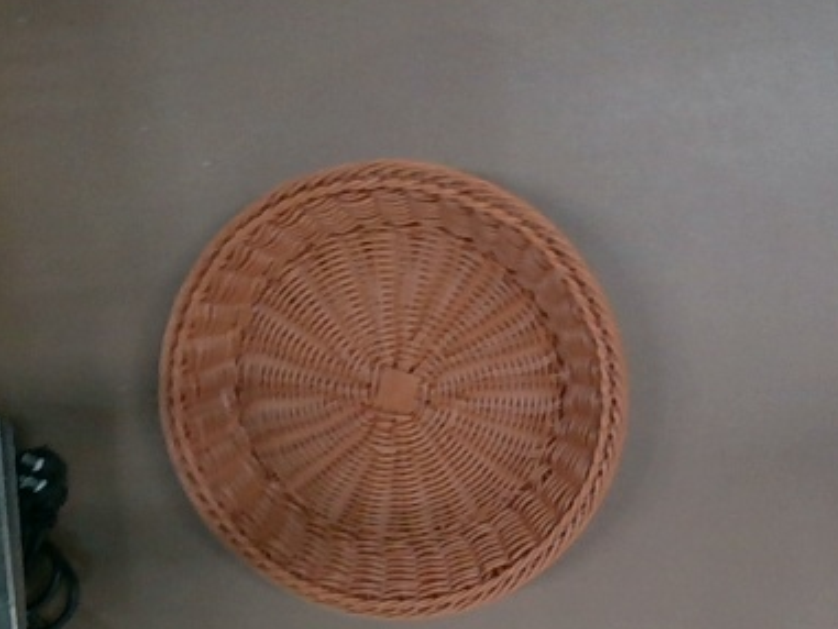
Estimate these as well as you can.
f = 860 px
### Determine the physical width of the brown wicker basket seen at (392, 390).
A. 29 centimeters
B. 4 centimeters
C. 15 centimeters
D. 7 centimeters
A.

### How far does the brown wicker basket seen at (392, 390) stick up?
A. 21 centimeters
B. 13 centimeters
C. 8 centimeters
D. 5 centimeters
D.

